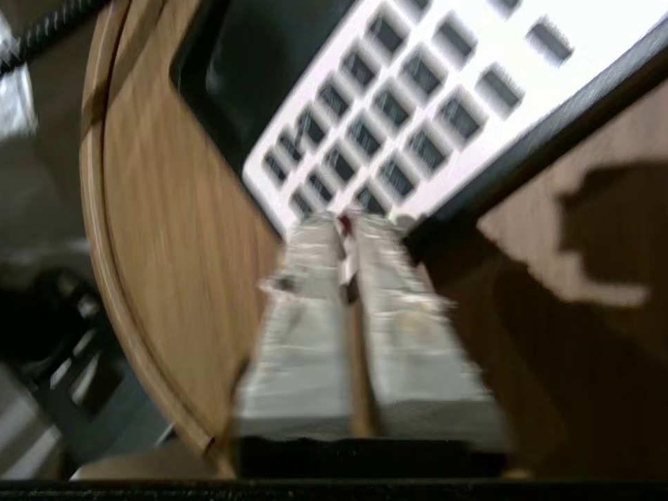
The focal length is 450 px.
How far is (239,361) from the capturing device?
0.27 metres

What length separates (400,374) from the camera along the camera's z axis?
7.3cm

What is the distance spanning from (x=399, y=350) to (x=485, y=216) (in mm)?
128

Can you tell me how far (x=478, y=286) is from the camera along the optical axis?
7.70 inches

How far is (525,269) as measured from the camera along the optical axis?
185 mm

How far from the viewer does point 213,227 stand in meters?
0.27

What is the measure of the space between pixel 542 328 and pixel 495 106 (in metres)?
0.10

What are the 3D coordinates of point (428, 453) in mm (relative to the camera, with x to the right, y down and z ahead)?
(13, 28, 61)

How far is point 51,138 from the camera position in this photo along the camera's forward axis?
0.47 m

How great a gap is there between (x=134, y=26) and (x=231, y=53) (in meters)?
0.13

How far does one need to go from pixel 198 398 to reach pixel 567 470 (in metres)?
0.21

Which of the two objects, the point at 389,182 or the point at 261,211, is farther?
the point at 261,211

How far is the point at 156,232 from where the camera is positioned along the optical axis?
29.3cm

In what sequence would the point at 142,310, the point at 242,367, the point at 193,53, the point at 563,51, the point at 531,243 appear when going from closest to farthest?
1. the point at 563,51
2. the point at 531,243
3. the point at 193,53
4. the point at 242,367
5. the point at 142,310

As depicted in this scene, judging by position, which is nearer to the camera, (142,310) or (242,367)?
(242,367)

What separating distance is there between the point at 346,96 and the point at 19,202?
50.2cm

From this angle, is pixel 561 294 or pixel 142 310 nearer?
pixel 561 294

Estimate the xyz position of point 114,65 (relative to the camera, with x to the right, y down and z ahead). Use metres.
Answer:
(-0.149, -0.125, 0.292)

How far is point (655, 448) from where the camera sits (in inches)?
6.67

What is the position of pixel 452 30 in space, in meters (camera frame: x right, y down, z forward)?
(0.037, -0.068, 0.141)

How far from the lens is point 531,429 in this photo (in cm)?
19.0

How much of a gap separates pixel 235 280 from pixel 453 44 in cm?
17.5

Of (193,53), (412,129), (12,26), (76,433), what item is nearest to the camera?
(412,129)
